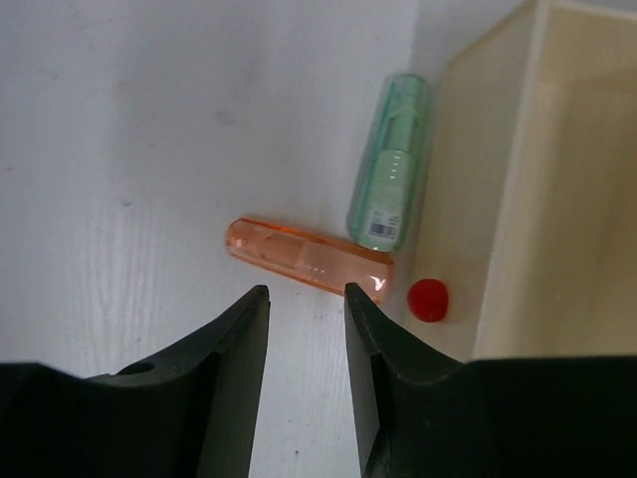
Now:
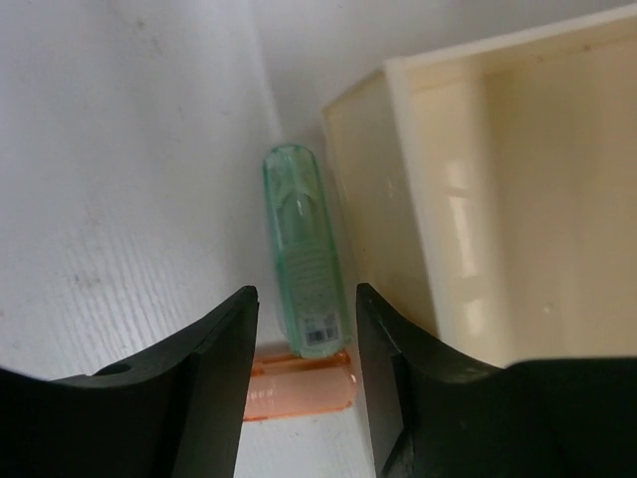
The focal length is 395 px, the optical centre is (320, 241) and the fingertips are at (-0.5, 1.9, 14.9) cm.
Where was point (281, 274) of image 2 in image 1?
[372, 169]
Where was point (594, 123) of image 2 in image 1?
out of view
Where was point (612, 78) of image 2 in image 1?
out of view
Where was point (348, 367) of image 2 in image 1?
[390, 268]
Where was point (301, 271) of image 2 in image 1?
[387, 172]
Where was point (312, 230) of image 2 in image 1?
[408, 145]
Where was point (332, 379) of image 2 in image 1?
[376, 273]
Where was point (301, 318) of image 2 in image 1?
[372, 209]
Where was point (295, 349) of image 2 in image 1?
[356, 234]
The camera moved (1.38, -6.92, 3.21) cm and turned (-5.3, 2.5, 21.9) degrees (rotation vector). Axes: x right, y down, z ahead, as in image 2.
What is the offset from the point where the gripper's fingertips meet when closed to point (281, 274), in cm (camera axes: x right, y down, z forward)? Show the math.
Match in image 1: (372, 169)
Lens distortion: small
Corrected for the turn = (372, 169) rotated by (5.3, -2.5, -21.9) degrees = (318, 120)
Disparity in y = 120 - 274 = -154 px
Pixels from centre = 120 - 241 = -121 px
Depth = (focal length * move down - pixels from centre * move ahead) / disparity = (395 * (-6.92) - (-121) * 3.21) / (-154) = (-2733.4 - (-388.41)) / (-154) = -2344.99 / (-154) = 15.2 cm
Right of the camera = (x - centre x) * depth / focal length = (281 - 320) * 15.2 / 395 = -1.5 cm
Down from the camera = (y - centre y) * depth / focal length = (274 - 241) * 15.2 / 395 = 1.3 cm
Offset = (right, down, depth) - fingertips = (-1.5, 1.3, 15.2) - (-0.5, 1.9, 14.9) = (-1.0, -0.6, 0.3) cm
Would closing now pinch that exact spot? maybe
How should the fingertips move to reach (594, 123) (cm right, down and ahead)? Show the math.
Match in image 1: out of view, so can't triangulate
Depth by eye ~ 15.8 cm
Right of the camera ~ 11.1 cm
Down from the camera ~ -4.8 cm
Offset = (right, down, depth) - fingertips = (11.1, -4.8, 15.8) - (-0.5, 1.9, 14.9) = (11.6, -6.7, 0.9) cm
Would closing now pinch that exact spot? no
